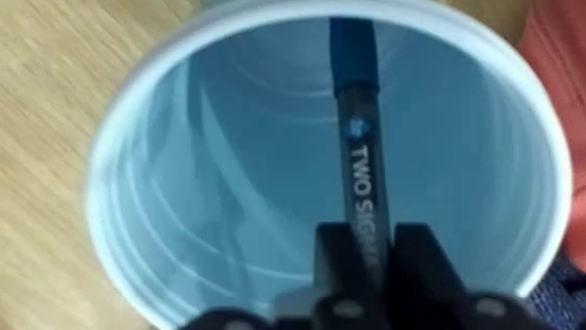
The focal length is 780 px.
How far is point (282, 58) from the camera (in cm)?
24.4
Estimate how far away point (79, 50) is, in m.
0.268
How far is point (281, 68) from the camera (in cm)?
24.5
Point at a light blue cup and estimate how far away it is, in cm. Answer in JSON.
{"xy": [217, 162], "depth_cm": 20.7}
